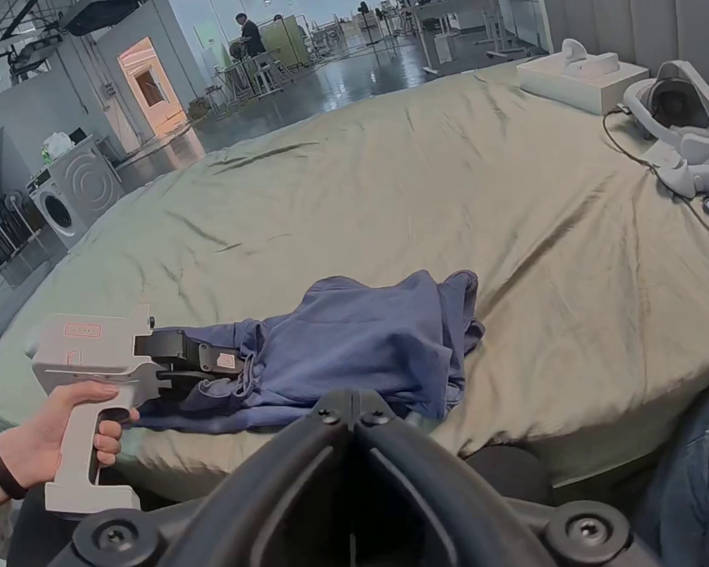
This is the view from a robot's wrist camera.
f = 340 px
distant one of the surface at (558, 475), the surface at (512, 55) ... the surface at (512, 55)
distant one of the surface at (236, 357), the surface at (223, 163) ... the surface at (223, 163)
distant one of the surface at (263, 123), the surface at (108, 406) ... the surface at (263, 123)
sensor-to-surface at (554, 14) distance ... 76 cm
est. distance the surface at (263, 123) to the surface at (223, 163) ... 318 cm
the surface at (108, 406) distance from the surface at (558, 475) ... 43 cm
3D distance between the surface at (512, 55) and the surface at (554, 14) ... 267 cm
